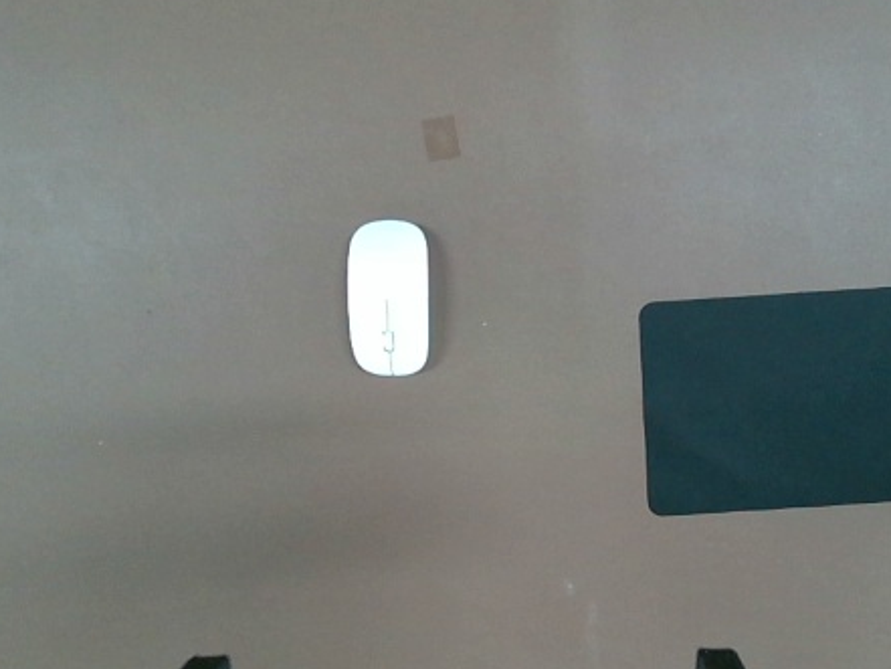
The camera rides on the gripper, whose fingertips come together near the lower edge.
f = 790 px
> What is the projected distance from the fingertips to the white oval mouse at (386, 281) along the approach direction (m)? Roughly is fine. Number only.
0.41
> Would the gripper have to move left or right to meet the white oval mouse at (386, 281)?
left
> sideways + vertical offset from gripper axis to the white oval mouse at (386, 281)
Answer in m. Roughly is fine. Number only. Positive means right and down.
(-0.08, -0.09)
